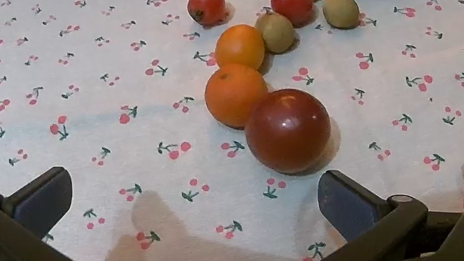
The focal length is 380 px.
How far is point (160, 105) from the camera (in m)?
0.238
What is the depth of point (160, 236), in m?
0.177
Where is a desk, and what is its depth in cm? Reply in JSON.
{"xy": [89, 55], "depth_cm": 28.5}
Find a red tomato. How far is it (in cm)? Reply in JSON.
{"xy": [291, 4], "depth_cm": 25.3}
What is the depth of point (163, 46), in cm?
27.8
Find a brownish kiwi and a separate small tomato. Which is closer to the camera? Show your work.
Brownish kiwi: pixel (275, 33), depth ≈ 24.3 cm
Separate small tomato: pixel (206, 5), depth ≈ 27.3 cm
Comparison: 24.3 < 27.3
Answer: brownish kiwi
